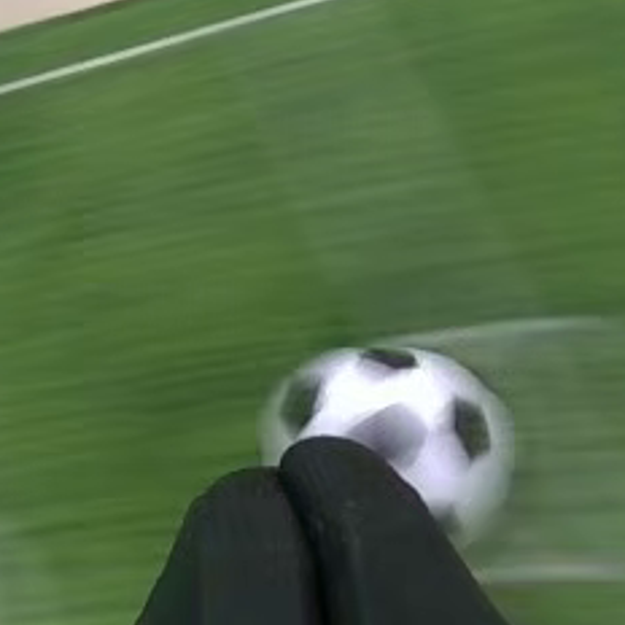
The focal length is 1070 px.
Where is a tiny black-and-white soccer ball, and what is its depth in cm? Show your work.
Location: (408, 405)
Opposite edges: (283, 380), (510, 471)
Size in the image = √((510 - 283)² + (471 - 380)²) = 245 px
Actual size ≈ 3.0 cm
Depth = focal length · actual size / size in the image = 1070 · 3.0 / 245 = 13.1 cm
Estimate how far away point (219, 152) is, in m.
0.165
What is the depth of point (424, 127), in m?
0.161
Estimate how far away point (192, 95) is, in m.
0.172
